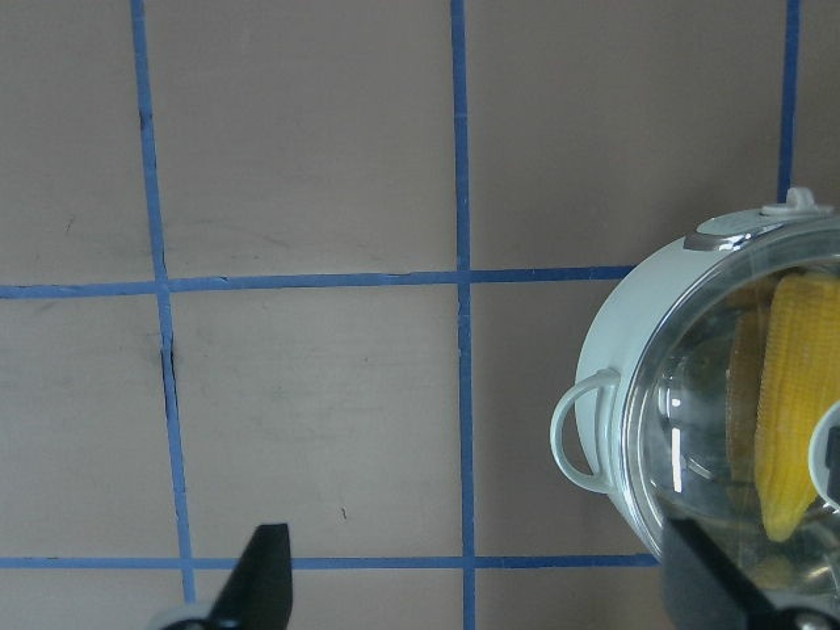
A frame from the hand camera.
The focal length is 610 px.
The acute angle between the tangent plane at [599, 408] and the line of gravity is 8°.
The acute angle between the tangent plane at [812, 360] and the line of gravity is 72°.
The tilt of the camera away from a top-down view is 9°.
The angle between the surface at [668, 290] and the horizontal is 85°.
